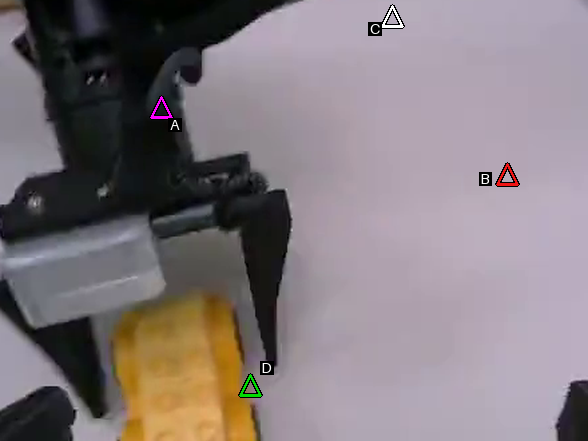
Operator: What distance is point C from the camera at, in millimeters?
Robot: Approx. 432 millimeters
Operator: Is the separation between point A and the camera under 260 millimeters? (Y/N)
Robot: Y
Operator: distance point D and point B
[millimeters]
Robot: Approx. 215 millimeters
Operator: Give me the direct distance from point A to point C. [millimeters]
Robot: Approx. 291 millimeters
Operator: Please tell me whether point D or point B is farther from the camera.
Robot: Point B
